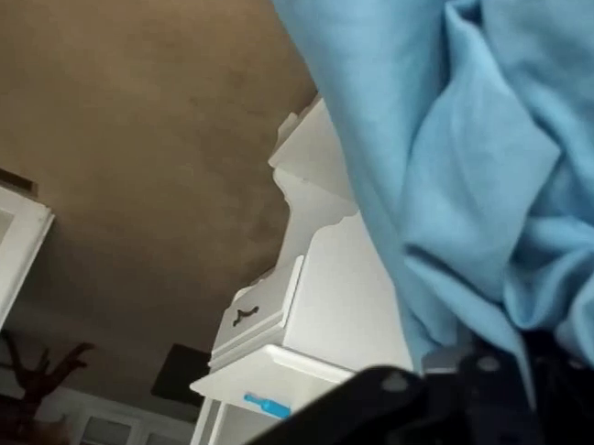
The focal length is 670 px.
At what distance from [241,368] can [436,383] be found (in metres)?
1.07

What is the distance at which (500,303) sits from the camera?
0.488 feet

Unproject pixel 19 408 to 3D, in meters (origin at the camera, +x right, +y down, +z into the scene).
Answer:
(-1.599, 1.094, 4.115)

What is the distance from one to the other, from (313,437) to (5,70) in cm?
177.8

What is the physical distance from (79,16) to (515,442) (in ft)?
4.97

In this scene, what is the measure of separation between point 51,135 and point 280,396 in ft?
3.47

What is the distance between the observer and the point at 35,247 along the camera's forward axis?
237.9 centimetres

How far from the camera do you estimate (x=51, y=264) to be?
2726 millimetres

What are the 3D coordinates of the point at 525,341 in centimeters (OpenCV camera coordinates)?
(4.7, 2.4, 13.3)

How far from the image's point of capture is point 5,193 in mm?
2349

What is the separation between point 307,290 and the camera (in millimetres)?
1112

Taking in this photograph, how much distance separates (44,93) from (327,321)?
1.03 meters

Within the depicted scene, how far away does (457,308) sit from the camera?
0.458 ft

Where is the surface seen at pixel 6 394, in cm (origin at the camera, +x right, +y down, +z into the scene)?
(-165.2, 99.6, 407.6)

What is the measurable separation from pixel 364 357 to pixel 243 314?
0.28 meters

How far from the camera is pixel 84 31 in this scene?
4.909 ft

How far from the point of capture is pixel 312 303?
3.629 ft

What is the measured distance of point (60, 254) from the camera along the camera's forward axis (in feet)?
8.58
